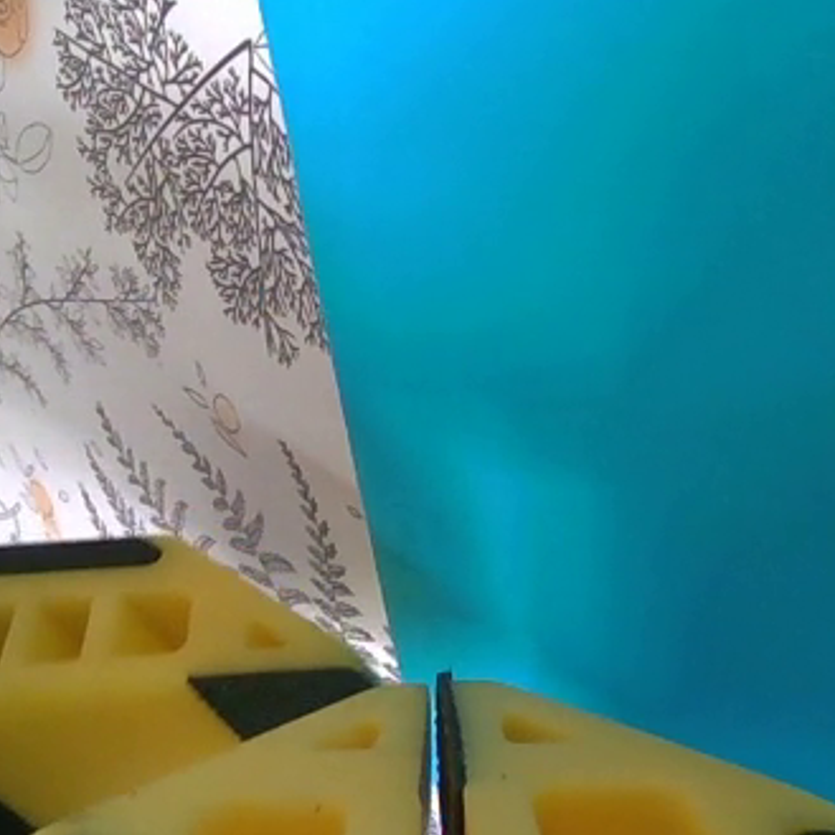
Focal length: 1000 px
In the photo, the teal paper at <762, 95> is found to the right of the gripper.
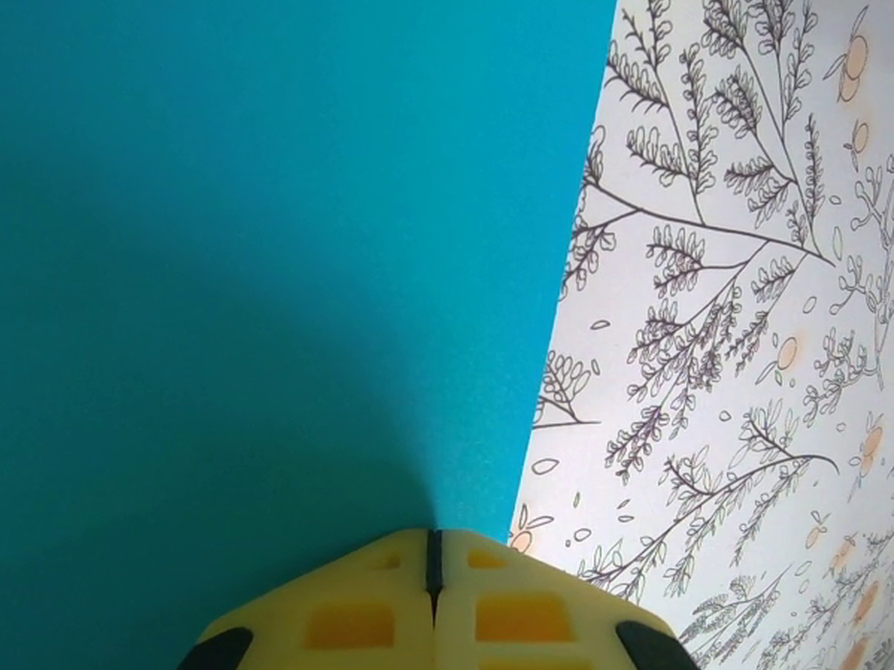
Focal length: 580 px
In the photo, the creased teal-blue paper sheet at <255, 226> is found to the left of the gripper.
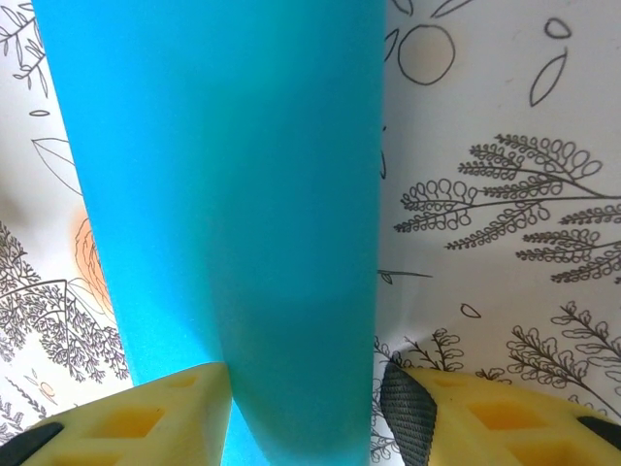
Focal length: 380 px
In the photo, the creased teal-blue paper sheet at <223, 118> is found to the left of the gripper.
